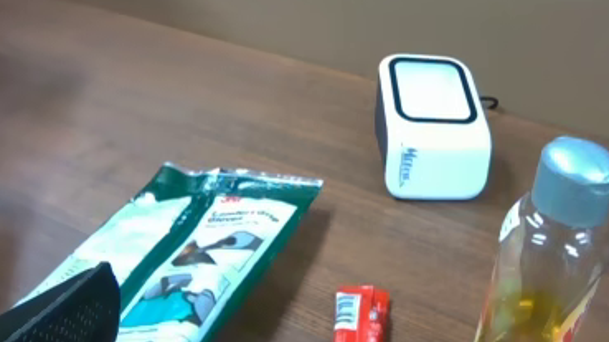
Operator: Estimate the left/right move needed to align the gripper with the green packet.
A) left 4.7 inches
B) right 4.7 inches
Robot: A
Operator: Closer to the jaws, the small barcode or is it the bottle?
A) the bottle
B) the small barcode
Robot: A
Operator: How far does the green packet lie from the point of view of this shot?
A) 100.1 inches
B) 26.1 inches
C) 51.1 inches
D) 13.3 inches
Robot: D
